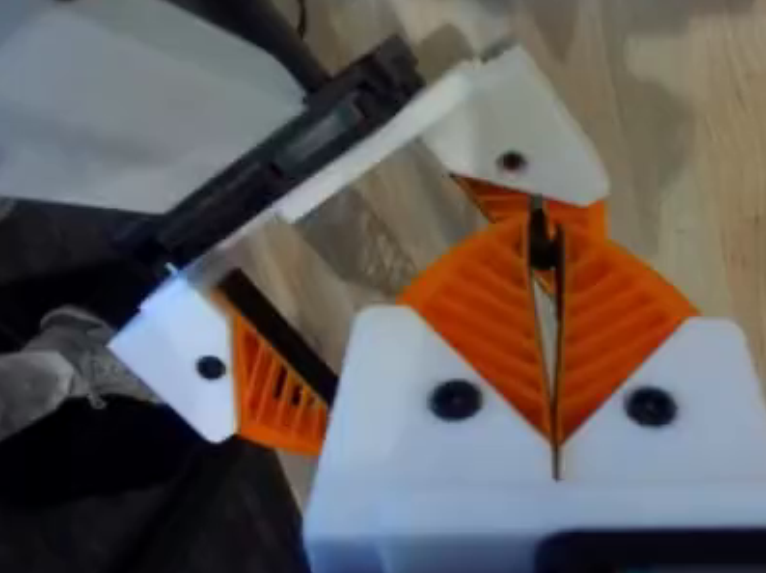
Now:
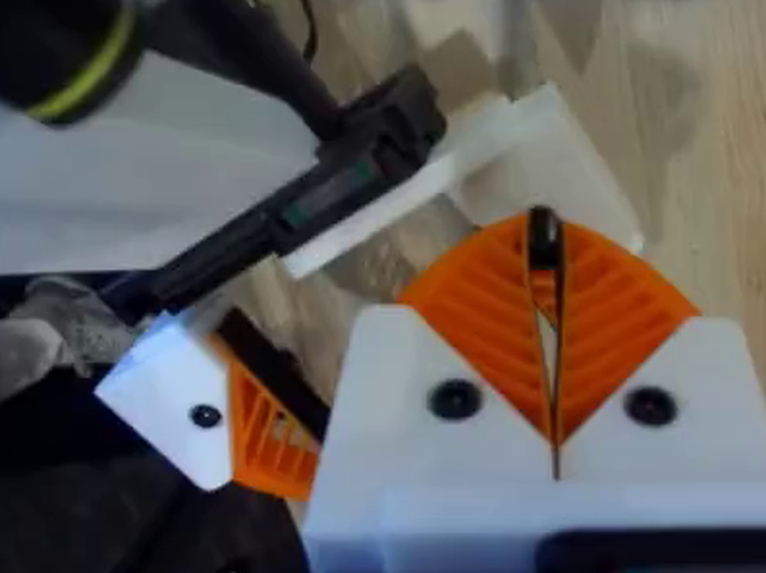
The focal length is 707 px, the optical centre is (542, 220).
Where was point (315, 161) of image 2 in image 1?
[302, 108]
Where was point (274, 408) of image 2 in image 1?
[276, 361]
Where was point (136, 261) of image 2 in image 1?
[142, 205]
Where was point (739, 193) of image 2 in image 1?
[718, 172]
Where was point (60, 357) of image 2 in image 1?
[74, 388]
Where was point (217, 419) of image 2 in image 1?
[221, 371]
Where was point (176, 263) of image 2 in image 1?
[179, 210]
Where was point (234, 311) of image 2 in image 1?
[236, 270]
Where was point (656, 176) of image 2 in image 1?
[638, 158]
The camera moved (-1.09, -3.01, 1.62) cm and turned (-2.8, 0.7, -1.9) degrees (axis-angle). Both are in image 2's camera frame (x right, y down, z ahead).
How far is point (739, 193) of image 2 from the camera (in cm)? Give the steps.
Same point in image 1: (718, 172)
Lens distortion: small
With the camera's turn undone = (718, 172) rotated by (2.8, -0.7, 1.9) degrees = (712, 143)
Shift in y = 143 - 193 = -50 px
Pixels from centre = 143 - 220 = -77 px
Depth = (focal length · move down - pixels from centre · move ahead) / shift = (707 · (-3.01) - (-77) · 1.62) / (-50) = (-2128.07 - (-124.74)) / (-50) = -2003.33 / (-50) = 40.1 cm
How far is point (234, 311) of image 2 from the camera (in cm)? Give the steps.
Same point in image 1: (236, 270)
Lens distortion: small
With the camera's turn undone = (236, 270) rotated by (2.8, -0.7, 1.9) degrees = (225, 225)
Shift in y = 225 - 311 = -86 px
Pixels from centre = 225 - 220 = 5 px
Depth = (focal length · move down - pixels from centre · move ahead) / shift = (707 · (-3.01) - 5 · 1.62) / (-86) = (-2128.07 - 8.1) / (-86) = -2136.17 / (-86) = 24.8 cm
